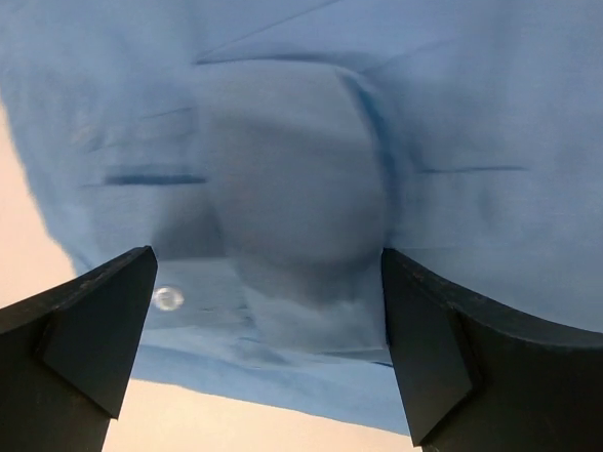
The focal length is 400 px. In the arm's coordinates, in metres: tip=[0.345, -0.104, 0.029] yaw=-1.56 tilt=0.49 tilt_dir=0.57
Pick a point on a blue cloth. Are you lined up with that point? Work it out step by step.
Blue cloth: at (286, 165)
Spot straight below the gripper: (266, 247)
Gap right in the picture ≈ 0.007 m
Gap up in the picture ≈ 0.034 m
Picture right, in the arm's axes = (cos(yaw), sin(yaw)) = (cos(-1.56), sin(-1.56)) = (0.011, -1.000)
Picture up, in the arm's axes = (-sin(yaw), cos(yaw)) = (1.000, 0.011)
Move = gap right × picture right + gap up × picture up = 0.007 × (0.011, -1.000) + 0.034 × (1.000, 0.011) = (0.034, -0.007) m
Target = tip + move = (0.345, -0.104) + (0.034, -0.007) = (0.379, -0.111) m
Distance to move = √(0.034² + (-0.007)²) = 0.035 m
Lined up (within 0.02 m)? 0.035 ≥ 0.02, so no
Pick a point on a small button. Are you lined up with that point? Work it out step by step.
Small button: at (167, 296)
Spot straight below the gripper: (266, 247)
Gap right in the picture ≈ -0.047 m
Gap up in the picture ≈ -0.034 m
Picture right, in the arm's axes = (cos(yaw), sin(yaw)) = (cos(-1.56), sin(-1.56)) = (0.011, -1.000)
Picture up, in the arm's axes = (-sin(yaw), cos(yaw)) = (1.000, 0.011)
Move = gap right × picture right + gap up × picture up = -0.047 × (0.011, -1.000) + (-0.034) × (1.000, 0.011) = (-0.035, 0.047) m
Target = tip + move = (0.345, -0.104) + (-0.035, 0.047) = (0.310, -0.057) m
Distance to move = √((-0.035)² + 0.047²) = 0.059 m
Lined up (within 0.02 m)? 0.059 ≥ 0.02, so no
